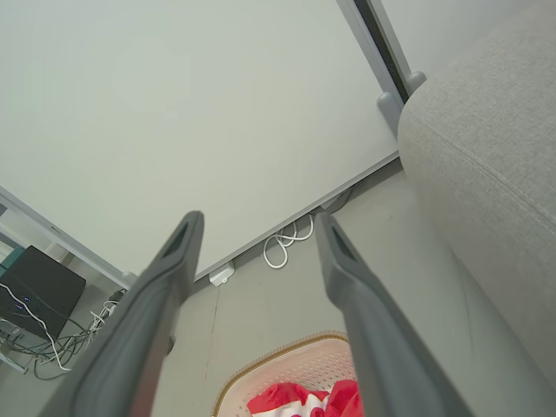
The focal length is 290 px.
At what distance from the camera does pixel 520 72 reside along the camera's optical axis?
0.281 m

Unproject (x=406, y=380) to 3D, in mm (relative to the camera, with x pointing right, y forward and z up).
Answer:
(25, 56, -34)

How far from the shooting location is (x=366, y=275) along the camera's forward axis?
0.077 m

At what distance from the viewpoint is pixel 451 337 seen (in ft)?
1.592

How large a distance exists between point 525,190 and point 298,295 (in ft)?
1.940

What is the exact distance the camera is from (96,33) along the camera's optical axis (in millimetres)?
552

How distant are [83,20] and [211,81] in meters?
0.282

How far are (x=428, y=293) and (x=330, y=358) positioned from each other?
0.776 feet

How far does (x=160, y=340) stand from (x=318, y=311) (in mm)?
655

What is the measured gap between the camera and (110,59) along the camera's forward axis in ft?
1.909

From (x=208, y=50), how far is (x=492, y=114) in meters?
0.541

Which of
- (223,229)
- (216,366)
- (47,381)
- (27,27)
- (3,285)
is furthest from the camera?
(3,285)

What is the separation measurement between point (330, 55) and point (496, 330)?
0.608m

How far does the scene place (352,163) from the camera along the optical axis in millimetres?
783

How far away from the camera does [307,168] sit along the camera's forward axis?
0.780m

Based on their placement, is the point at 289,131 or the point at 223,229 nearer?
the point at 289,131

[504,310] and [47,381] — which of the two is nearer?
[504,310]

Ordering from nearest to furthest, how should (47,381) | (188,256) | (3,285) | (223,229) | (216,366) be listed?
1. (188,256)
2. (216,366)
3. (223,229)
4. (47,381)
5. (3,285)

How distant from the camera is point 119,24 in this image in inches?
21.59

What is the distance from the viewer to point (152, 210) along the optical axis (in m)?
0.805

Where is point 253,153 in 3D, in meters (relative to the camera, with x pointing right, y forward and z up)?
(-0.065, 0.738, 0.146)

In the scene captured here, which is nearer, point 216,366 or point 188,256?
point 188,256

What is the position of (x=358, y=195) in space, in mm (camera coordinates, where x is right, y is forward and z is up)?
(240, 870, 40)
